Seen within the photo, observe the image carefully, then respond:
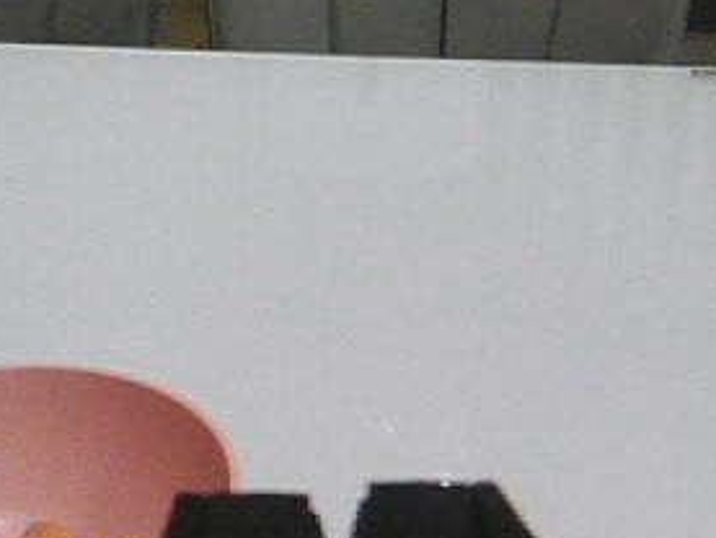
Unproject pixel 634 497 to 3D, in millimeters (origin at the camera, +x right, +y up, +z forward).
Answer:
(94, -78, 443)

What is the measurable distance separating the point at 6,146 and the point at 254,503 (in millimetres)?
656

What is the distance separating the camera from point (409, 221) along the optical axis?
64.9 centimetres

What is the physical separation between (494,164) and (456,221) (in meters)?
0.084

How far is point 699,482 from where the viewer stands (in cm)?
45.4

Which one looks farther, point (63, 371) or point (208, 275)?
point (208, 275)

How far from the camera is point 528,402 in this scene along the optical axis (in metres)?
0.495

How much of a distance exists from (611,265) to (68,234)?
26.4 cm

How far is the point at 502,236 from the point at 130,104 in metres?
0.287

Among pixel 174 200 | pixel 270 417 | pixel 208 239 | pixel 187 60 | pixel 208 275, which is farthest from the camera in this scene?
pixel 187 60

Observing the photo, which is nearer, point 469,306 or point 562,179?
point 469,306

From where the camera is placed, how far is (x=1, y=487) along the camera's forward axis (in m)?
0.395

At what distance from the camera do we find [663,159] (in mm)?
736

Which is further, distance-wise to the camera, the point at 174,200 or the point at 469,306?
the point at 174,200

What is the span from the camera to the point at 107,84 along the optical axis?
32.94 inches

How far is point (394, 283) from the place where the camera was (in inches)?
23.05

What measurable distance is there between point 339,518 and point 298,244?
0.216m

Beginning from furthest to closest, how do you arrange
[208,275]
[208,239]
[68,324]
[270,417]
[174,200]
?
[174,200]
[208,239]
[208,275]
[68,324]
[270,417]

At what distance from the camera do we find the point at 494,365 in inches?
20.51

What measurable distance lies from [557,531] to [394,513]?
32.6cm

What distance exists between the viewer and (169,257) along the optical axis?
60.2 cm

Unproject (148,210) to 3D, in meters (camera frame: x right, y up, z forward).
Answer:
(-0.108, 0.030, 0.651)

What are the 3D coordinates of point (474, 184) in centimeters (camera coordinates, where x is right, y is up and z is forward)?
(6.3, 4.6, 69.3)
